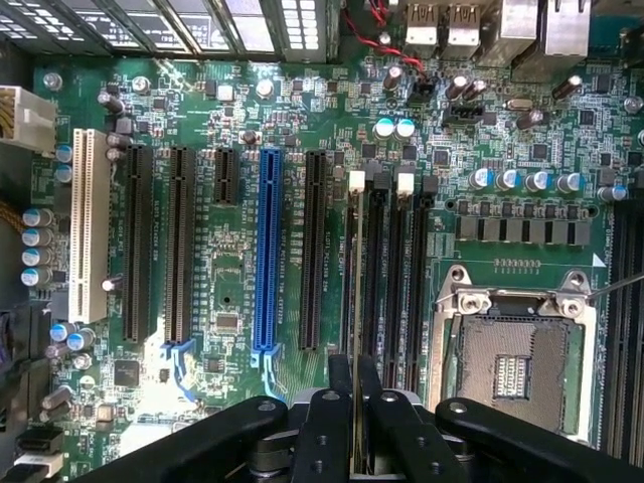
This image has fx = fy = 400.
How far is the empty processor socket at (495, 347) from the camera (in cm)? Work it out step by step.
True size ≈ 7.6 cm
Edges: (432, 343), (591, 355)
Size in pixels = √((591 − 432)² + (355 − 343)²) = 159 px
Depth = focal length × true size / size in pixels = 400 × 7.6 / 159 = 19.1 cm
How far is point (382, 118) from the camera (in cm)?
18.4
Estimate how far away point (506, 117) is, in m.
0.183
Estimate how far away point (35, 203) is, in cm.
18.7
